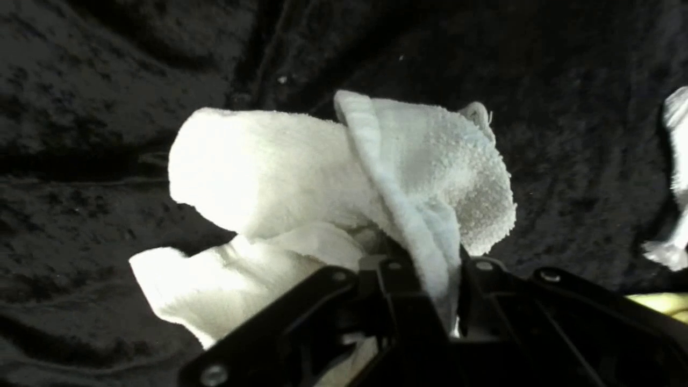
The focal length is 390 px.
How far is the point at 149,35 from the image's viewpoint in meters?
0.232

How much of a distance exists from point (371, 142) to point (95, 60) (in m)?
0.186

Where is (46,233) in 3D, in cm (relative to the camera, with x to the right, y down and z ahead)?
(-20.6, 2.6, 27.2)

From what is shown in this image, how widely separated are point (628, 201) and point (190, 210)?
310mm

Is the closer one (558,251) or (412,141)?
(412,141)

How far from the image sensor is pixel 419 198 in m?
0.154

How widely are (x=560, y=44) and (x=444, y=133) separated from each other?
5.55 inches

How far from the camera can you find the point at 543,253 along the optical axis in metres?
0.296

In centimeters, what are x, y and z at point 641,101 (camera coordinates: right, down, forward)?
(19.4, -6.2, 25.9)

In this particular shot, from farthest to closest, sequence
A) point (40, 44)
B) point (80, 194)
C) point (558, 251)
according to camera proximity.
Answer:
point (558, 251) > point (80, 194) > point (40, 44)

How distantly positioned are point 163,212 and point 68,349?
5.72 inches

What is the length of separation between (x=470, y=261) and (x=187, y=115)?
19.8 cm

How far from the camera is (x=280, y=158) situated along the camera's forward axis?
168 millimetres

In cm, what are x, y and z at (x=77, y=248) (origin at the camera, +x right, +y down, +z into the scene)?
(-18.8, 3.7, 27.7)

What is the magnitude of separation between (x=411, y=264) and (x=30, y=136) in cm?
25.7

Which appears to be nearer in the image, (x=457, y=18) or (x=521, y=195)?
(x=457, y=18)

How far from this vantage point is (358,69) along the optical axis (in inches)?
9.62

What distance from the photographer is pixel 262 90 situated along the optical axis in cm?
24.6

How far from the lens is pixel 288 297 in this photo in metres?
0.109

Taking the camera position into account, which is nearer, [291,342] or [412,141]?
[291,342]

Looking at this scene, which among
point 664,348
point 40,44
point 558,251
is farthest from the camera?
point 558,251

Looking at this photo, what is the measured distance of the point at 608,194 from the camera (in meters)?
0.282

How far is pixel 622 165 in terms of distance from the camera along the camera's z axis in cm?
27.4
